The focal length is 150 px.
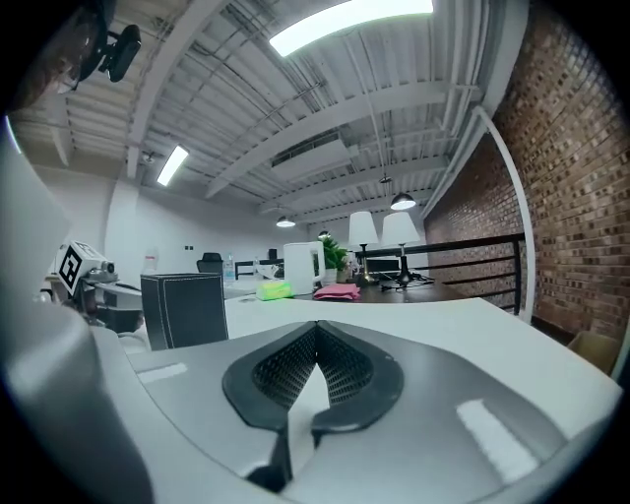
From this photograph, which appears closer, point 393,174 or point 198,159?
point 198,159

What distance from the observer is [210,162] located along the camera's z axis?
94.26 inches

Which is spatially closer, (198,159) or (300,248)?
(300,248)

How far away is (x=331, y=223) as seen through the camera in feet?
16.98

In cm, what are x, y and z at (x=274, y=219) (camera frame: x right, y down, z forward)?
(-151.6, -104.1, 506.9)

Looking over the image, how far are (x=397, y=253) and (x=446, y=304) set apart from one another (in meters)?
1.13

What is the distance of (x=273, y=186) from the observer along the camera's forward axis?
3745 mm

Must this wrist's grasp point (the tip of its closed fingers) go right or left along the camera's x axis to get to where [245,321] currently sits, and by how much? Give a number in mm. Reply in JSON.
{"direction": "left", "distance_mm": 167}

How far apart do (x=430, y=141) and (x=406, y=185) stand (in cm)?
186.4

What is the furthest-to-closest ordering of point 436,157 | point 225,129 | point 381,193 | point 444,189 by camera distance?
point 381,193, point 444,189, point 436,157, point 225,129

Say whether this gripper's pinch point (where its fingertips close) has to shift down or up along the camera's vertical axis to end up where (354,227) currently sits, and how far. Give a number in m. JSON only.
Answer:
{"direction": "up", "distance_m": 0.161}

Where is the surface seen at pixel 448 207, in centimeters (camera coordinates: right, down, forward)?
(323.0, -101.8, 288.7)

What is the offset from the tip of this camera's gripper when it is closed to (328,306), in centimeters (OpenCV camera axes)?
(4.0, 11.9, 31.6)

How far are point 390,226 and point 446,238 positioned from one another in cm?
381.2

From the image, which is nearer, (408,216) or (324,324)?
(324,324)

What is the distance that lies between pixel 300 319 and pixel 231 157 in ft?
10.89

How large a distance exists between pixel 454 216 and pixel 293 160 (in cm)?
366.8

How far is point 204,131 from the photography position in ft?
5.46

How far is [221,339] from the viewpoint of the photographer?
0.17m

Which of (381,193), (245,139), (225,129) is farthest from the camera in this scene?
(381,193)

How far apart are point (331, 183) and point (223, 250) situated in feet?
10.71

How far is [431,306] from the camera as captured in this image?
30.5cm

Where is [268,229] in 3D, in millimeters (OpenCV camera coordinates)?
(-1641, -627, 4821)

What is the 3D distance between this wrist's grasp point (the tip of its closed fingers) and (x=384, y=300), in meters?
0.40

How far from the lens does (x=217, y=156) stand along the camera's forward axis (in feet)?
7.50

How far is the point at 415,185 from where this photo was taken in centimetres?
374.6

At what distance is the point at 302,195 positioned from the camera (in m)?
3.94
